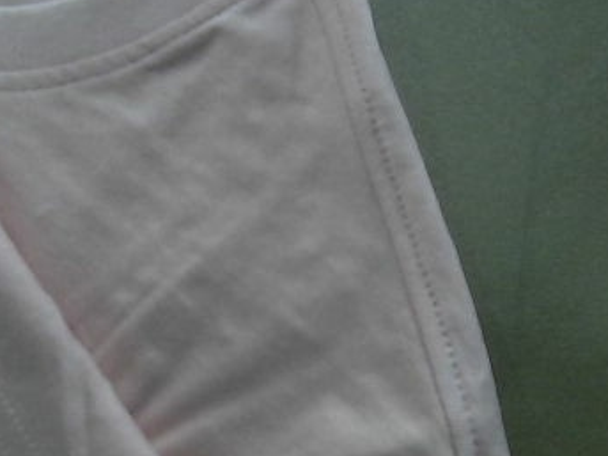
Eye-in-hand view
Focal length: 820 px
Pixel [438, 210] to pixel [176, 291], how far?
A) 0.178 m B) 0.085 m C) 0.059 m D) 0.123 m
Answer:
C) 0.059 m
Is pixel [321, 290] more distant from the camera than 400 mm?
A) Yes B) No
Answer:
B) No
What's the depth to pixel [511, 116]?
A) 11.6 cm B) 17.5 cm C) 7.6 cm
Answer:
B) 17.5 cm
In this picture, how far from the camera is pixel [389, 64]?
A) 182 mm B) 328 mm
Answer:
A) 182 mm
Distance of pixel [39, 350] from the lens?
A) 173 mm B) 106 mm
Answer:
A) 173 mm
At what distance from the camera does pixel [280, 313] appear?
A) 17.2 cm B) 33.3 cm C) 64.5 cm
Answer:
A) 17.2 cm
